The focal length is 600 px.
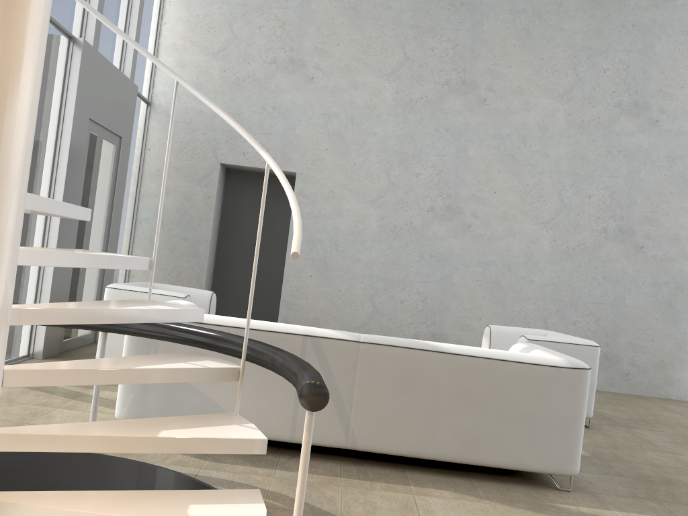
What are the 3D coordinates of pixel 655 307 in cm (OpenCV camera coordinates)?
(366, 58, 700)

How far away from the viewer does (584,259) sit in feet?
23.0

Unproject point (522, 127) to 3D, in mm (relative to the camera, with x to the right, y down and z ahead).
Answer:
(2101, -1539, 7016)

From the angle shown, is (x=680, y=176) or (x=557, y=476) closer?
(x=557, y=476)

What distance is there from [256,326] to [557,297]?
4.78 meters

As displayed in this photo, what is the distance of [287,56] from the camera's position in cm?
701

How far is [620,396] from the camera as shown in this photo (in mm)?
6702

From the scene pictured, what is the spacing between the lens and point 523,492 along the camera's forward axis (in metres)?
3.16

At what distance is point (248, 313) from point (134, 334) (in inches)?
31.4

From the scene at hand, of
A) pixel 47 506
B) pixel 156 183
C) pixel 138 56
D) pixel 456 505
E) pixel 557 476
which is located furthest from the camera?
pixel 156 183

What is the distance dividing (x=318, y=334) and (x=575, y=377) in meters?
1.42

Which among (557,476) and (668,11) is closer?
(557,476)

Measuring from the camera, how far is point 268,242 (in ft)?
24.0

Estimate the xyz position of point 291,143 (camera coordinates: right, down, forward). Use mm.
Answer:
(-611, -1345, 6994)

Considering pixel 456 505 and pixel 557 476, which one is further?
pixel 557 476

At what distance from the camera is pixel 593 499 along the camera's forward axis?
10.5 feet

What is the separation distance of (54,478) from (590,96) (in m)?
6.66

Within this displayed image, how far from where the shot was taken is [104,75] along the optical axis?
5.47 m

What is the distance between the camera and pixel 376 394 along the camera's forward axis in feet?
10.6

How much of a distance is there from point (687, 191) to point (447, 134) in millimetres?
2912

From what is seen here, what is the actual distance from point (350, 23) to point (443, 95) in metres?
1.38

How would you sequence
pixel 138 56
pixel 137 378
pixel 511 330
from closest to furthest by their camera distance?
1. pixel 137 378
2. pixel 511 330
3. pixel 138 56

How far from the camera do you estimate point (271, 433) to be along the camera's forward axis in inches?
127
